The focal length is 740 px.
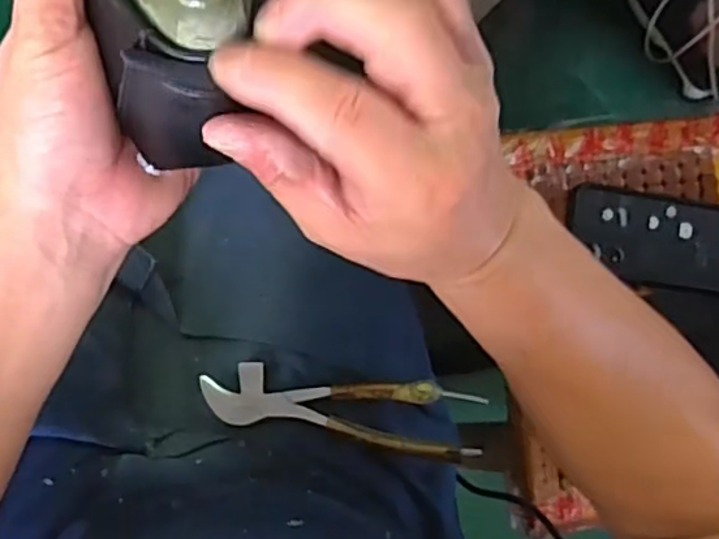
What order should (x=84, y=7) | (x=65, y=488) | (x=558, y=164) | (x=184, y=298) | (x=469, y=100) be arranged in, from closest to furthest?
1. (x=469, y=100)
2. (x=84, y=7)
3. (x=65, y=488)
4. (x=184, y=298)
5. (x=558, y=164)

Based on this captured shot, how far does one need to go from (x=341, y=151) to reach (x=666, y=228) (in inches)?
21.56

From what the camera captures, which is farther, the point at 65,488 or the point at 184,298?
the point at 184,298

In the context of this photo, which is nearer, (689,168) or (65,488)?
(65,488)

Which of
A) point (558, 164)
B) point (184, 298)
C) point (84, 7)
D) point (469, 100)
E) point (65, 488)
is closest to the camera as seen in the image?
point (469, 100)

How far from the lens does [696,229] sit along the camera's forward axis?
710mm

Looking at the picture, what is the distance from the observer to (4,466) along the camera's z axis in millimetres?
313

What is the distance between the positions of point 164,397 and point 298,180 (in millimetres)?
335

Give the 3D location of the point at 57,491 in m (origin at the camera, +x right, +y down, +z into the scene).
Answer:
(-0.197, 0.145, 0.450)

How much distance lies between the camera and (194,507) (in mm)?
421

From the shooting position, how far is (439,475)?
52.9 cm

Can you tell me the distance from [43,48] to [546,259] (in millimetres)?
214

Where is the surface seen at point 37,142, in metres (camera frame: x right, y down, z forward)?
(-0.118, -0.045, 0.267)

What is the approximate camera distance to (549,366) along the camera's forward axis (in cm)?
33.6

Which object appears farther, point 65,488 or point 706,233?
point 706,233

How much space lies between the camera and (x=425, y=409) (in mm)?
549

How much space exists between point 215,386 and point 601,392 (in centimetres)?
28.6

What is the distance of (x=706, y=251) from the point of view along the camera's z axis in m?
0.71

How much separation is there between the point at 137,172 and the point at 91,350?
0.25 metres

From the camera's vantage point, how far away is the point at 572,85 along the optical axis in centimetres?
132.9

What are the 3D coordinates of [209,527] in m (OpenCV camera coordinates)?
(-0.084, 0.145, 0.391)

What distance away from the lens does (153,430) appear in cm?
53.1

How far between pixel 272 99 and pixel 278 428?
330 millimetres
